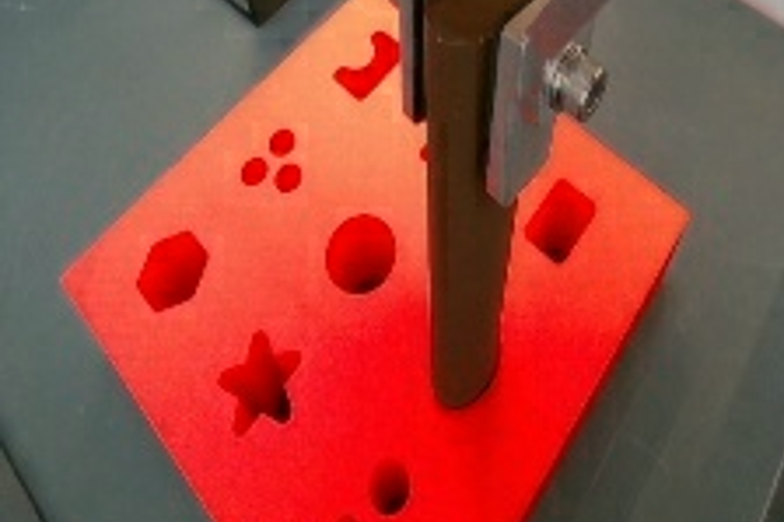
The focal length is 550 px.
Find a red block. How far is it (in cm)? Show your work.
Location: (292, 390)
Endpoints: (161, 183), (548, 478)
Apparent size = √((548 − 161)² + (478 − 183)²) = 487 px
Physical size ≈ 23.0 cm
Distance from the camera = focal length × physical size ÷ apparent size = 550 × 23.0 ÷ 487 = 26.0 cm
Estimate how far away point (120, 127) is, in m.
0.386
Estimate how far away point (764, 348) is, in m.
0.297
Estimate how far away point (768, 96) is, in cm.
37.3
